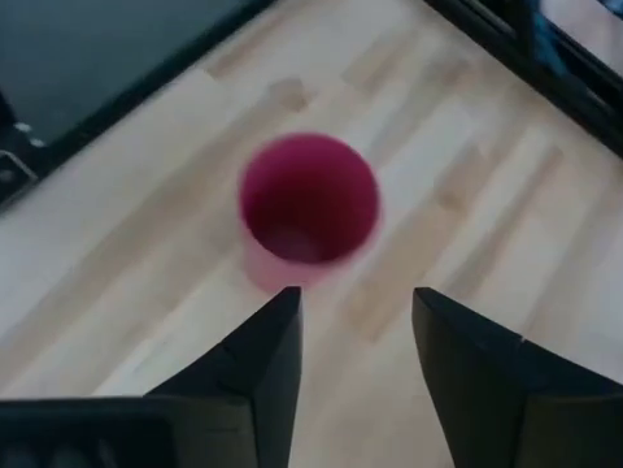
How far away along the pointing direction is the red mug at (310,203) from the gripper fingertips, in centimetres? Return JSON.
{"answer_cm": 19.8}

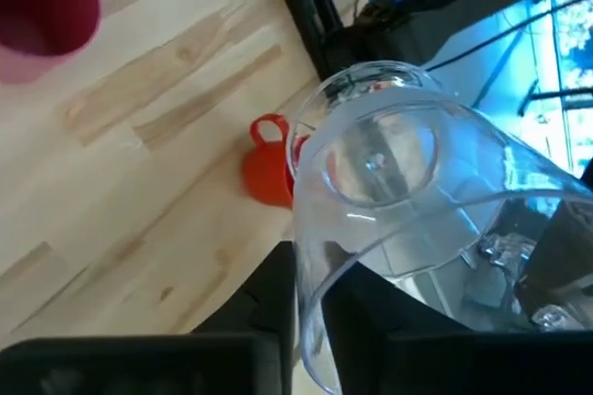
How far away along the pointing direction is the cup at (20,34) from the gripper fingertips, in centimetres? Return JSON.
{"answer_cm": 22.7}

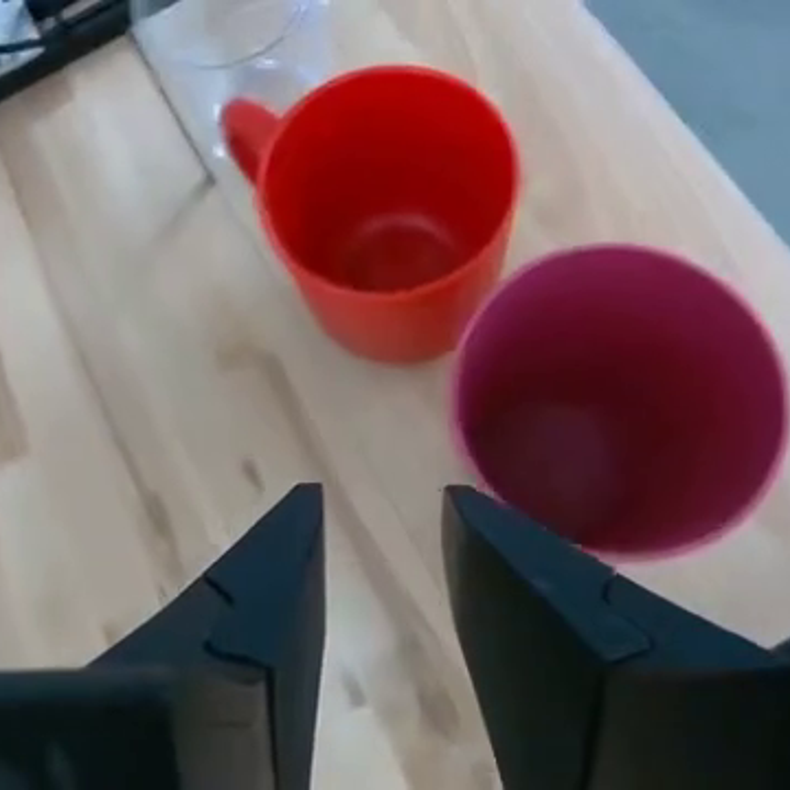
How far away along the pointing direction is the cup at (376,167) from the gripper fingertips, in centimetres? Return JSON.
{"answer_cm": 19.6}

